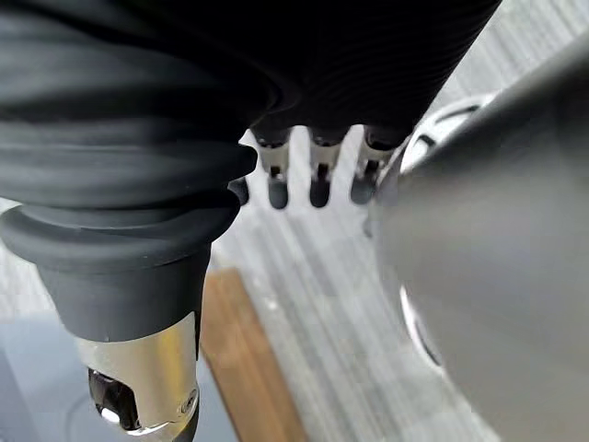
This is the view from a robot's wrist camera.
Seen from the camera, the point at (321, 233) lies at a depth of 23.8 in.
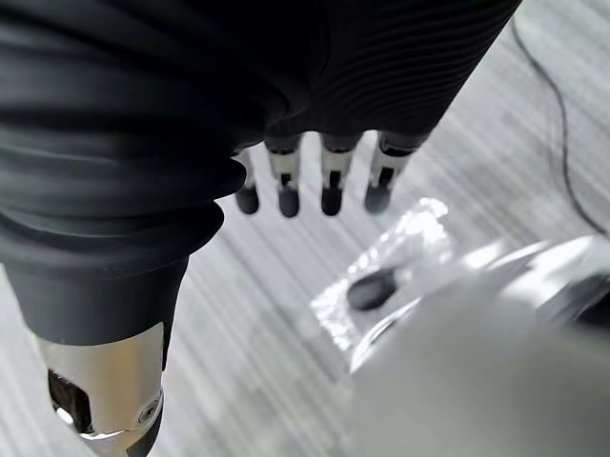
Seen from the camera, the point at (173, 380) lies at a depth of 25.3 in.
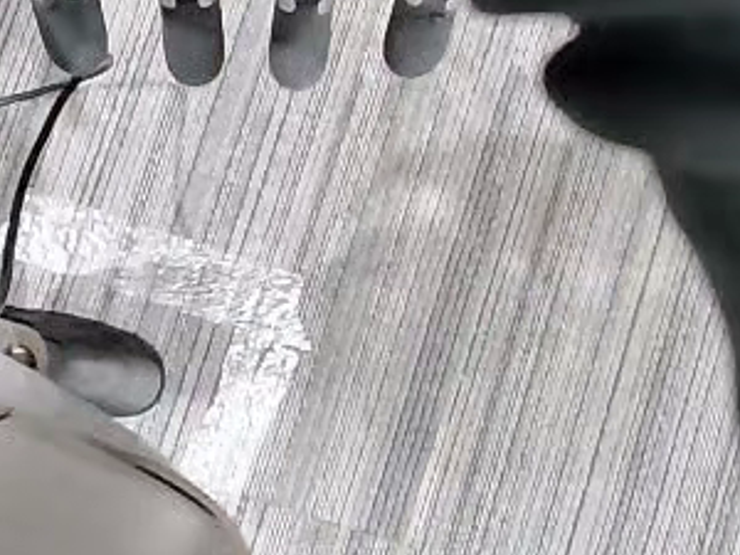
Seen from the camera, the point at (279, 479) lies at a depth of 24.3 in.
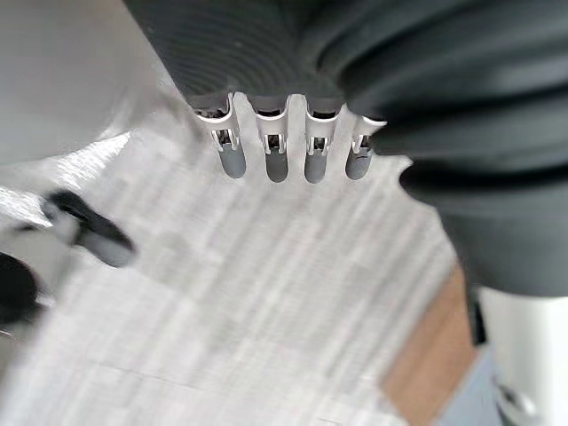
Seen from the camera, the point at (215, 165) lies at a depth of 22.5 in.
